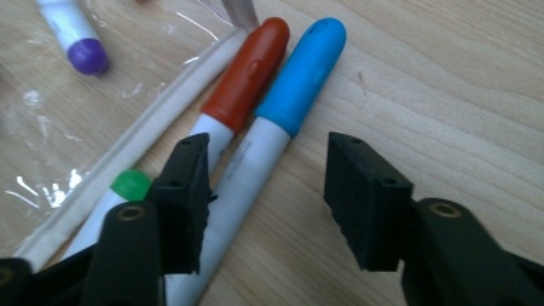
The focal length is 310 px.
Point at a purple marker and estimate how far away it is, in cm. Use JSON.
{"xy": [77, 37], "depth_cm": 12.4}
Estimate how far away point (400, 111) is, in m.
0.118
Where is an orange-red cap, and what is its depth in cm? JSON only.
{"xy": [249, 73], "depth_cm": 11.3}
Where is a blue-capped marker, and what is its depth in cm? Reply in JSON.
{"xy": [282, 110], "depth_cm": 10.7}
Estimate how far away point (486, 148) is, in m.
0.112
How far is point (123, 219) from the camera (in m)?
0.062
